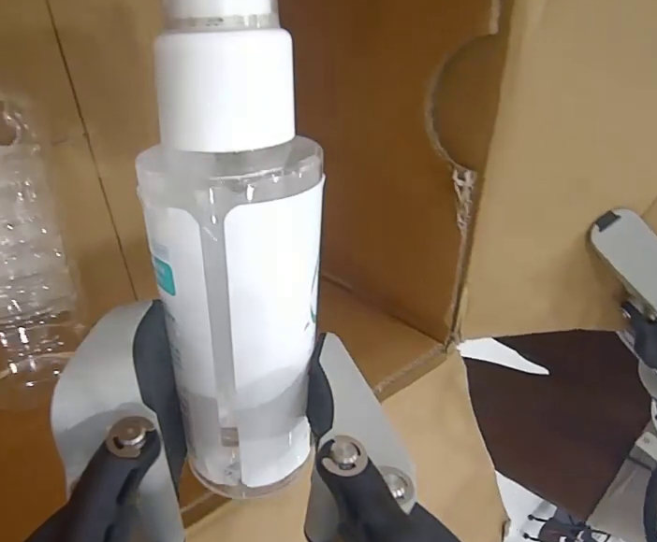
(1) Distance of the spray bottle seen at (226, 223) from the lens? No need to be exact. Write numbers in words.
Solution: Eighty-eight millimetres.
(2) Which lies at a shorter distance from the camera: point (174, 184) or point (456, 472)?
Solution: Point (174, 184).
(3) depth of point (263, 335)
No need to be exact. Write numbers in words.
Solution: One hundred one millimetres.
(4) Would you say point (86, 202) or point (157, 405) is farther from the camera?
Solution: Point (86, 202).
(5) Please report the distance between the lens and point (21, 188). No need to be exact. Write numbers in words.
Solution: One hundred ninety-two millimetres.
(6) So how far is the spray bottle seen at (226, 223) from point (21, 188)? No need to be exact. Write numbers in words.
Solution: One hundred sixty-three millimetres.
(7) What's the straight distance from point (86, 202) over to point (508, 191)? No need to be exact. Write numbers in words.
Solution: Two hundred twelve millimetres.
